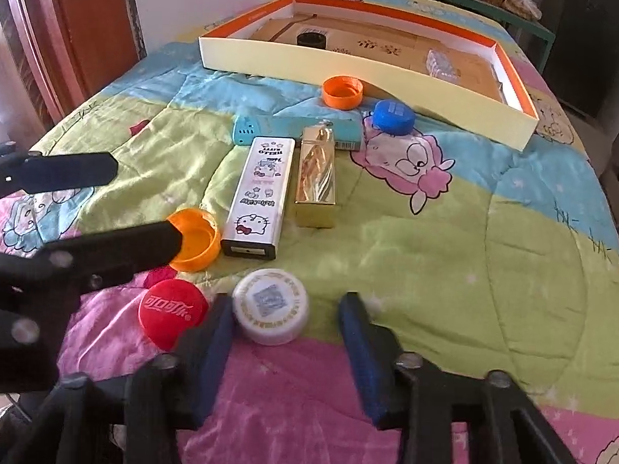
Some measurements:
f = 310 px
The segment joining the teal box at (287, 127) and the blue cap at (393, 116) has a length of 0.073m.
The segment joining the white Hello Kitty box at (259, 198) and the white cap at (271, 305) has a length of 0.057m.
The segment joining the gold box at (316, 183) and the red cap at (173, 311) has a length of 0.087m.
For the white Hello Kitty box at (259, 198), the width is 0.026m.
